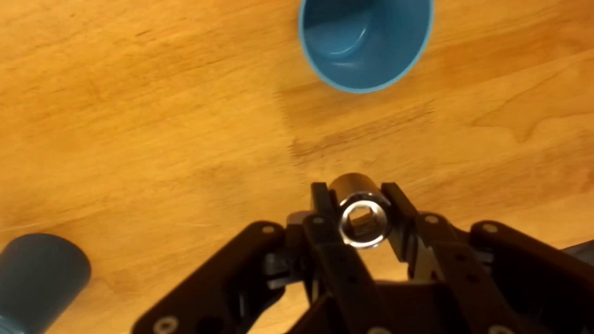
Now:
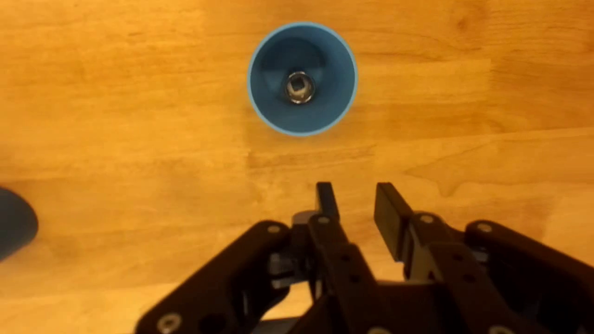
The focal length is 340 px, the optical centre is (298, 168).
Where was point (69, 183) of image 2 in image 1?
[111, 215]
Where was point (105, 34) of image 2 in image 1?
[110, 42]
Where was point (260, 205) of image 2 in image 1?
hidden
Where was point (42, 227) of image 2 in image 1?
[95, 266]
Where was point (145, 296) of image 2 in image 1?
hidden
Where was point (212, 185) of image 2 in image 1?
[260, 185]
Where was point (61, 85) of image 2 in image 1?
[77, 110]
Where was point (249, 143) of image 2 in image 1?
[292, 129]
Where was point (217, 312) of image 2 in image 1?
on the gripper
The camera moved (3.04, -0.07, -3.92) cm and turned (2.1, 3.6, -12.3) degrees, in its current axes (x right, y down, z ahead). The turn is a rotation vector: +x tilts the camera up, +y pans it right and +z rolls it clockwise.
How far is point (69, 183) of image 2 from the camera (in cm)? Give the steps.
Match in image 1: (111, 215)
Lens distortion: small
With the camera's turn undone = (111, 215) rotated by (-2.1, -3.6, 12.3) degrees = (74, 185)
Disparity in x = 74 - 69 = 5 px, too small to triangulate
Estimated depth: about 33.6 cm
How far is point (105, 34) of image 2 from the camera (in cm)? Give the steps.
Match in image 1: (110, 42)
Lens distortion: small
With the camera's turn undone = (110, 42) rotated by (-2.1, -3.6, 12.3) degrees = (115, 12)
Disparity in y = 12 - 34 = -22 px
Pixels from centre = 12 - 168 = -156 px
Depth = (focal length * move down - pixels from centre * move ahead) / disparity = (340 * (-0.07) - (-156) * (-3.92)) / (-22) = (-23.8 - 611.52) / (-22) = -635.32 / (-22) = 28.9 cm
